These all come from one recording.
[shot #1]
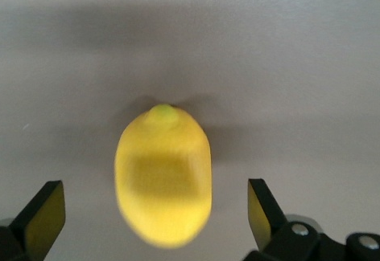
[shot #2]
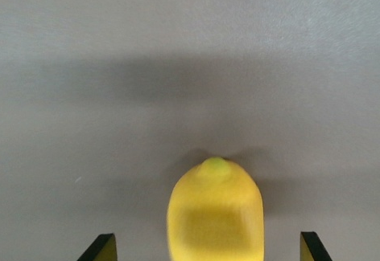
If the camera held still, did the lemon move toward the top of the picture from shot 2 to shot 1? yes
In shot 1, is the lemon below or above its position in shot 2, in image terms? above
